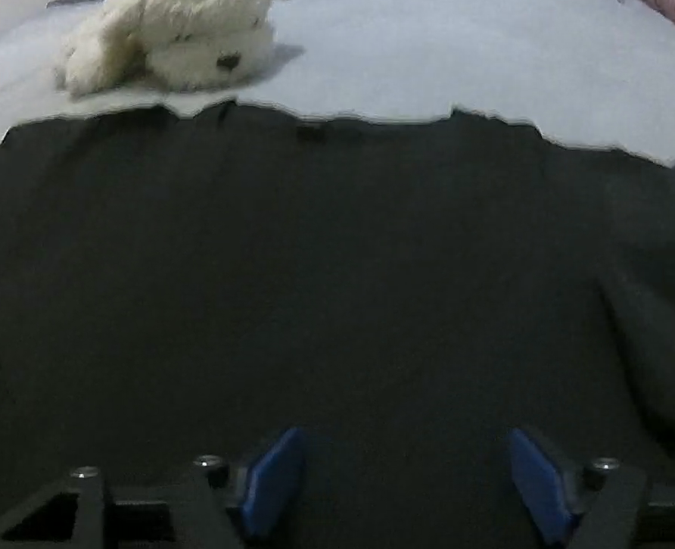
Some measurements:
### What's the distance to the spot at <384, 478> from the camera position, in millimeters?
The spot at <384, 478> sits about 146mm away.

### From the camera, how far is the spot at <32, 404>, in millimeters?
Approximately 174mm.

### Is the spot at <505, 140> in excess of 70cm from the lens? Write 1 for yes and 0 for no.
0

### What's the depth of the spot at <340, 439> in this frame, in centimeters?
15.8cm, roughly.

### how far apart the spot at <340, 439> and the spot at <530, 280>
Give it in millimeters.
It comes to 100mm.

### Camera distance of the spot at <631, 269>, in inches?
8.0in or so.

